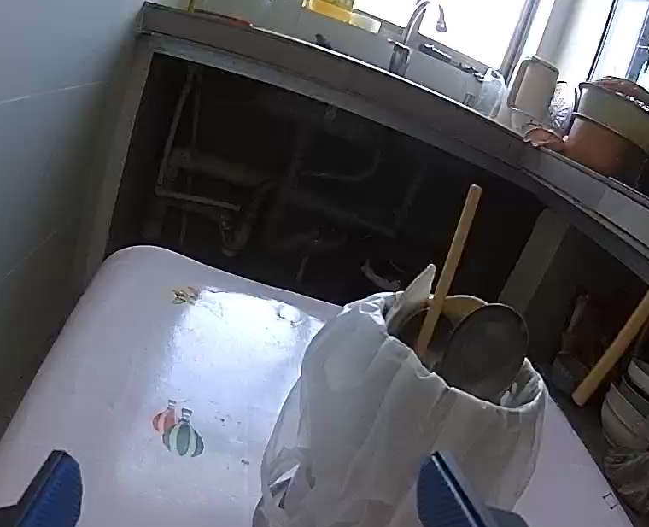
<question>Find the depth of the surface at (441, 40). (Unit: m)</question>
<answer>1.74 metres</answer>
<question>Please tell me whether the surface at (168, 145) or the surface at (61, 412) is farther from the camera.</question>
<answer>the surface at (168, 145)</answer>
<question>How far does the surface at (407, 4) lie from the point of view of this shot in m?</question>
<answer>1.68 metres</answer>
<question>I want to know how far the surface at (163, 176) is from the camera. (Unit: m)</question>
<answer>1.62 metres</answer>
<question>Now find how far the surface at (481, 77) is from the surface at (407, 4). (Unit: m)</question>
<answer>0.35 metres</answer>
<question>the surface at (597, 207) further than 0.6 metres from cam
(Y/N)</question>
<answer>Y</answer>
